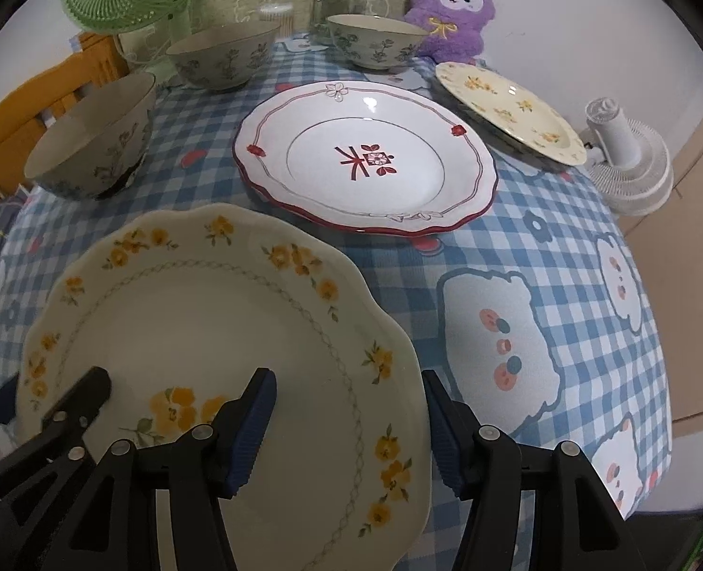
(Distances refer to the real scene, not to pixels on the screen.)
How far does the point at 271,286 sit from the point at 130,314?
0.081 meters

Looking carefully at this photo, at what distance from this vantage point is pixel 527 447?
67mm

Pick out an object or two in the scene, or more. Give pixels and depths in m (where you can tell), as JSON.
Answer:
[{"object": "red-trimmed white plate", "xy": [365, 161], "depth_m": 0.195}, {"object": "blue checked cloth", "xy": [550, 259], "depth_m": 0.184}, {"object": "purple plush toy", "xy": [450, 13]}, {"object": "white fan", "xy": [631, 165]}, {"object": "small yellow-flowered plate", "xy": [508, 103], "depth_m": 0.296}]

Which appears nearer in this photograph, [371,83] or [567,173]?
[371,83]

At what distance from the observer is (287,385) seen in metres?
0.119

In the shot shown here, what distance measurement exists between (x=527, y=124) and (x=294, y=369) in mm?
383

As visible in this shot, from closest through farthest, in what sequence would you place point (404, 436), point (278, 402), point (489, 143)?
point (404, 436) < point (278, 402) < point (489, 143)

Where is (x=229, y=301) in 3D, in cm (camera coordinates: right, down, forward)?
(-5.8, 0.7, 13.1)

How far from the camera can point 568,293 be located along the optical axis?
0.567 ft

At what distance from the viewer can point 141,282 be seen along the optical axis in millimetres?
125

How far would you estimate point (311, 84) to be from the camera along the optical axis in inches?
7.94

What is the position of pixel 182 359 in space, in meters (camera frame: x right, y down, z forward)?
(-0.082, 0.035, 0.121)

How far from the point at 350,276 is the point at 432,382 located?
0.171ft

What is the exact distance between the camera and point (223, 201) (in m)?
0.173

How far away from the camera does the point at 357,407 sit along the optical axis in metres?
0.110

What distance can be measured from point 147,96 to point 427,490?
0.852 feet

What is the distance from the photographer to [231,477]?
59mm

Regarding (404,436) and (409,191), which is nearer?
(404,436)
